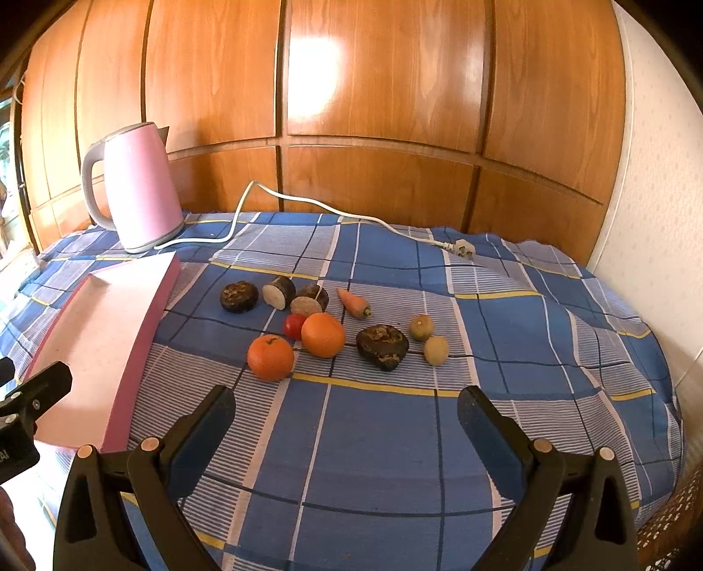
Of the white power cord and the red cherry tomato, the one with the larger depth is the white power cord.
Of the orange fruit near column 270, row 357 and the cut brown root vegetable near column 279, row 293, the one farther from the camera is the cut brown root vegetable.
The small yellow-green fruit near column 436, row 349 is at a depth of 0.24 metres.
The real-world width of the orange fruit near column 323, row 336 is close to 0.04 metres.
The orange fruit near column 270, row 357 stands 0.03 metres high.
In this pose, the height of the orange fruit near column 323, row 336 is 0.03 metres.
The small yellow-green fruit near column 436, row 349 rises 0.02 metres from the tabletop.
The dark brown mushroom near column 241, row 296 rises 0.02 metres from the tabletop.
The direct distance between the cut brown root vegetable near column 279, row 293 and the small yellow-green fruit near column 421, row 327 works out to 0.15 metres.
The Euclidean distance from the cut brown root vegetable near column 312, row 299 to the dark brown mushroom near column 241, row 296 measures 0.08 metres.
